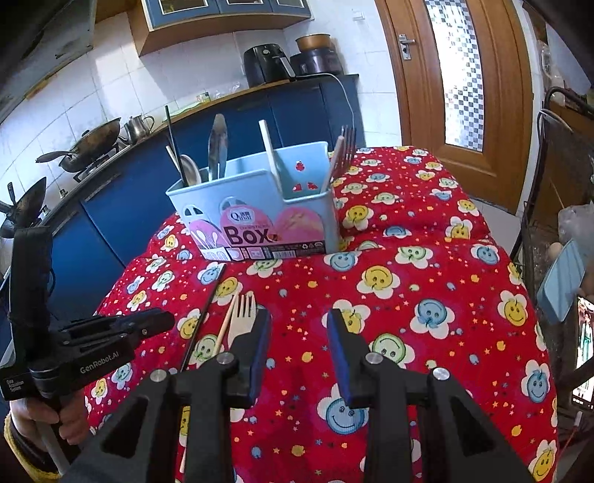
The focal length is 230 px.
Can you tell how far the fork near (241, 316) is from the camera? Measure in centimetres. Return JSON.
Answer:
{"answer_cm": 21.0}
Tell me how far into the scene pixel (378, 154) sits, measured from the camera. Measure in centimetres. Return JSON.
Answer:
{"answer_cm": 42.4}
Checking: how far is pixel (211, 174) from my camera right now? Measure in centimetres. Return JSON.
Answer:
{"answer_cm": 23.8}
